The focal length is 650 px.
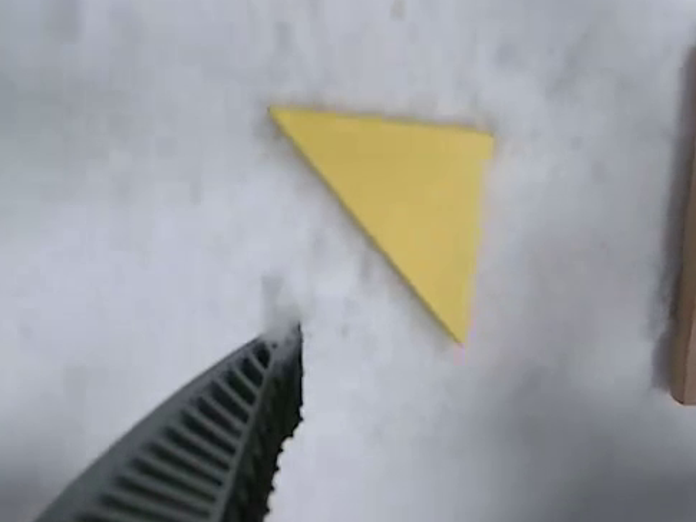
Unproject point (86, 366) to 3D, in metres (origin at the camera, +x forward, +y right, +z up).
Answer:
(0.213, -0.085, -0.034)

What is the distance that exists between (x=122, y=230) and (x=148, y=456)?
123mm

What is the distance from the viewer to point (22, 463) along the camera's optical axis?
22.1 cm

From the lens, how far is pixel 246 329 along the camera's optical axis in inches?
8.18

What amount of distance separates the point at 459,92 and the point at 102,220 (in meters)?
0.115

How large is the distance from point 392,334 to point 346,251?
3.1cm

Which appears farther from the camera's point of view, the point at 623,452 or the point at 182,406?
the point at 623,452

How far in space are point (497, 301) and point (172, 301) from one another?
10.2cm

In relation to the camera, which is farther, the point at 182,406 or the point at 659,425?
the point at 659,425

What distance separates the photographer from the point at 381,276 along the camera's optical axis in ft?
0.672

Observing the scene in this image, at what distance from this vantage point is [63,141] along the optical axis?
0.185 metres

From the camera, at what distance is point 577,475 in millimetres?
230

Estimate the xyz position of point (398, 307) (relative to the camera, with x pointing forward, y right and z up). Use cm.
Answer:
(20.7, 1.6, -1.5)

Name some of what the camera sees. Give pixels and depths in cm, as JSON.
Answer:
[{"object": "yellow triangle", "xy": [412, 201], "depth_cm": 19.5}]

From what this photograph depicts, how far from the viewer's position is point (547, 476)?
0.229m

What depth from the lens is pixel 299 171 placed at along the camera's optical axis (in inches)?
7.72

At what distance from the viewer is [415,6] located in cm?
18.5
